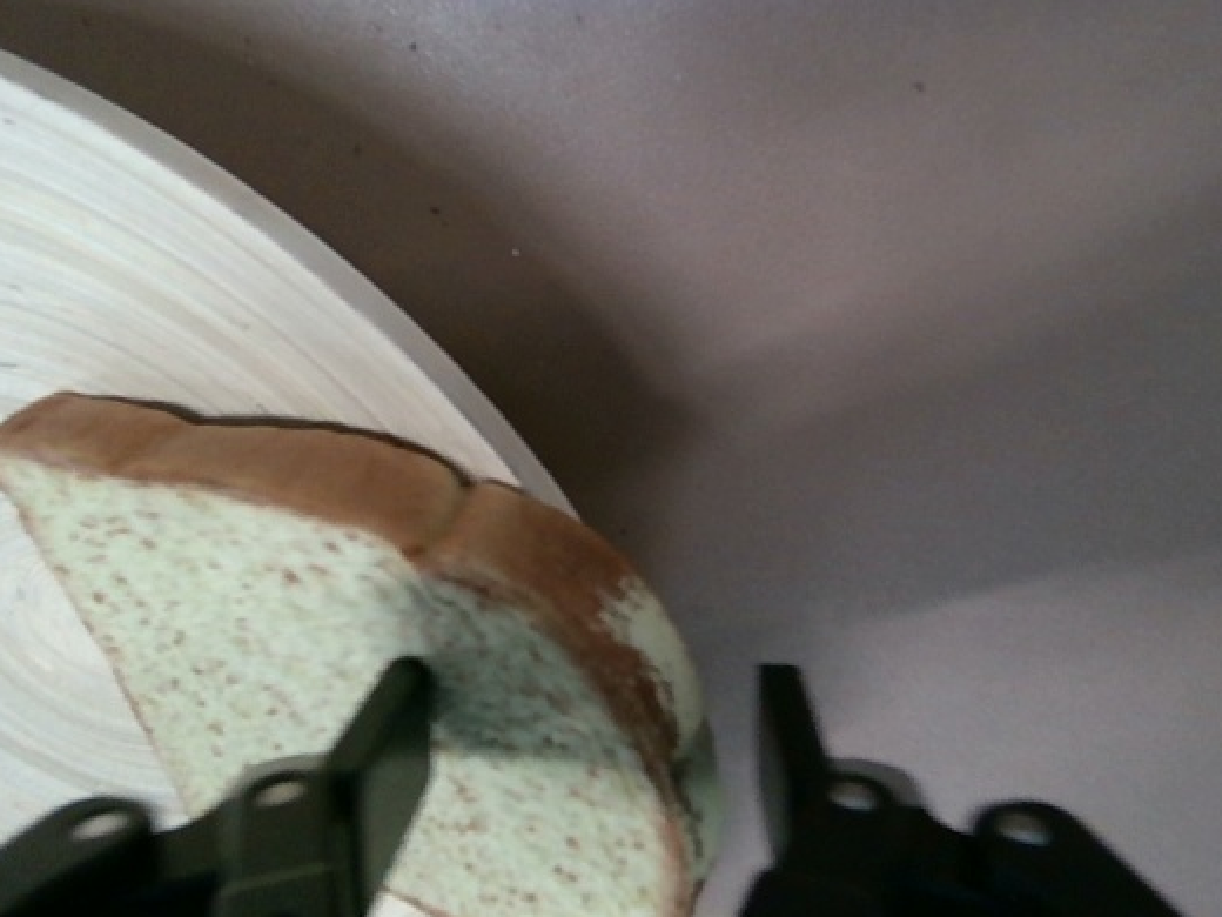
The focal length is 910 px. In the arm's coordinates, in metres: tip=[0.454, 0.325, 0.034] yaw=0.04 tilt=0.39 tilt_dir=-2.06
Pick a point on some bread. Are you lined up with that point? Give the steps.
Bread: pixel (250, 567)
Going straight down, the gripper lands at: (601, 709)
Error right in the picture ≈ -0.059 m
Error up in the picture ≈ 0.029 m
Picture right, in the arm's axes = (cos(yaw), sin(yaw)) = (cos(0.04), sin(0.04)) = (0.999, 0.040)
Picture up, in the arm's axes = (-sin(yaw), cos(yaw)) = (-0.040, 0.999)
Move = error right × picture right + error up × picture up = -0.059 × (0.999, 0.040) + 0.029 × (-0.040, 0.999) = (-0.060, 0.027) m
Target = tip + move = (0.454, 0.325) + (-0.060, 0.027) = (0.394, 0.352) m
Length of the move = √((-0.060)² + 0.027²) = 0.066 m
Lined up (within 0.02 m)? 0.066 ≥ 0.02, so no
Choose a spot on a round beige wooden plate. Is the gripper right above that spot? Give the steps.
Round beige wooden plate: pixel (83, 255)
Going straight down, the gripper lands at: (601, 709)
Error right in the picture ≈ -0.089 m
Error up in the picture ≈ 0.079 m
Picture right, in the arm's axes = (cos(yaw), sin(yaw)) = (cos(0.04), sin(0.04)) = (0.999, 0.040)
Picture up, in the arm's axes = (-sin(yaw), cos(yaw)) = (-0.040, 0.999)
Move = error right × picture right + error up × picture up = -0.089 × (0.999, 0.040) + 0.079 × (-0.040, 0.999) = (-0.092, 0.075) m
Target = tip + move = (0.454, 0.325) + (-0.092, 0.075) = (0.362, 0.400) m
Length of the move = √((-0.092)² + 0.075²) = 0.119 m
Lined up (within 0.02 m)? 0.119 ≥ 0.02, so no
